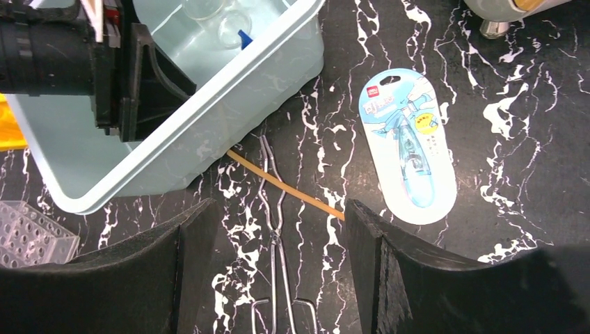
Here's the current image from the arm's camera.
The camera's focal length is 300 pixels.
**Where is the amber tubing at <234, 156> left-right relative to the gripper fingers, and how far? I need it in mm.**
left 63 millimetres

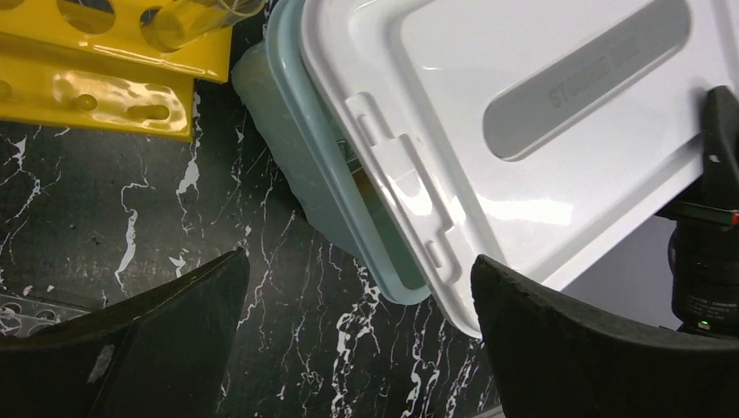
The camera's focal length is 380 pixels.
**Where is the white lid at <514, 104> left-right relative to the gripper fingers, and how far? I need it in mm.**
right 84 millimetres

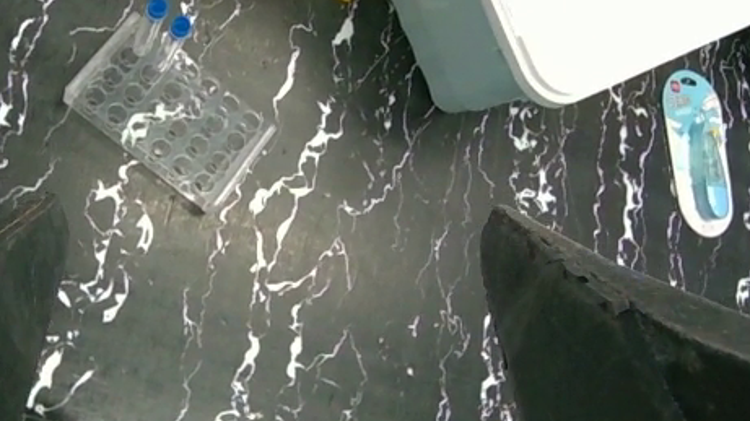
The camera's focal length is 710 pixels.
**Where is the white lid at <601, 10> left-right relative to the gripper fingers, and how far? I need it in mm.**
right 224 millimetres

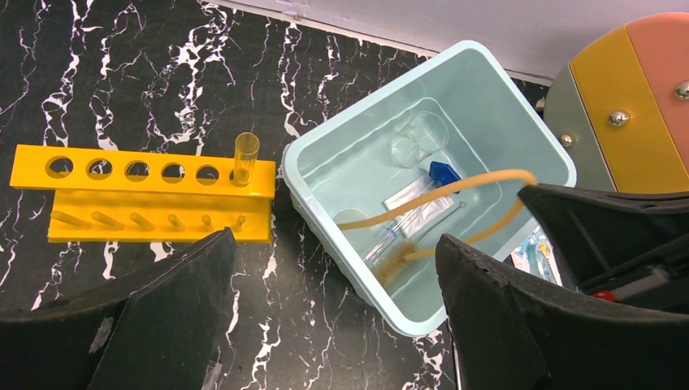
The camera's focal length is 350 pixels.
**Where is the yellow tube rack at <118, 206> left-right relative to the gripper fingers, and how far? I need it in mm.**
left 238 millimetres

